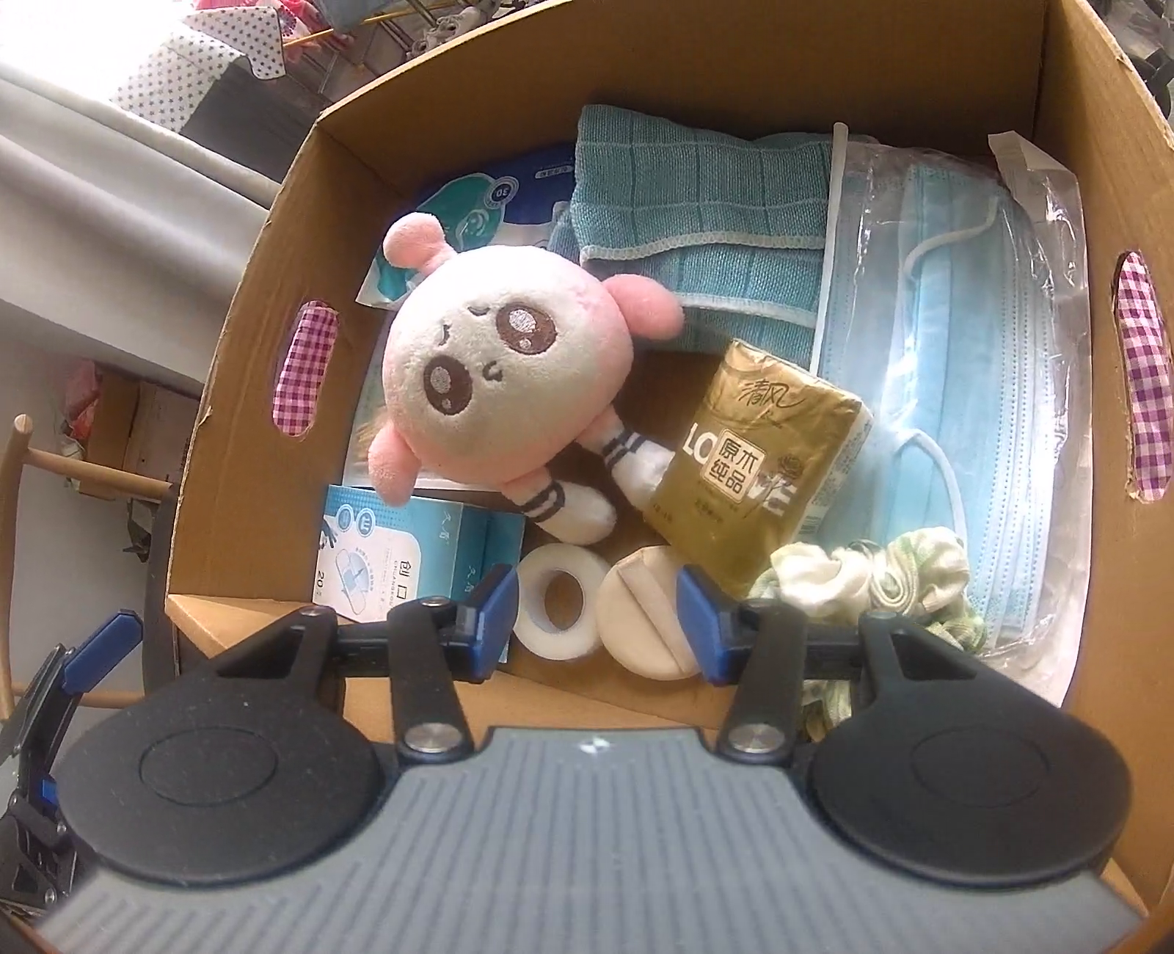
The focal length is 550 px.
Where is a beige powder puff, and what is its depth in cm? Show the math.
Position in the image: (650, 617)
Edge pixels: (634, 552), (652, 679)
Span in the image = sqrt((652 - 634)^2 + (679 - 552)^2) = 128 px
Physical span ≈ 4.9 cm
Distance from the camera = focal length * physical span / span in the image = 550 * 4.9 / 128 = 21.1 cm
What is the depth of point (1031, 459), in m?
0.156
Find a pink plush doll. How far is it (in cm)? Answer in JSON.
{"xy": [485, 375], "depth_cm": 18.4}
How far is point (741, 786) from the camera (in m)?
0.055
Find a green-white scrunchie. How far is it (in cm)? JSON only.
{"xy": [881, 580], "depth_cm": 13.8}
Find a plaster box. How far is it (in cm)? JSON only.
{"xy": [412, 551], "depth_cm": 25.8}
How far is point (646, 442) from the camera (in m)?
0.214
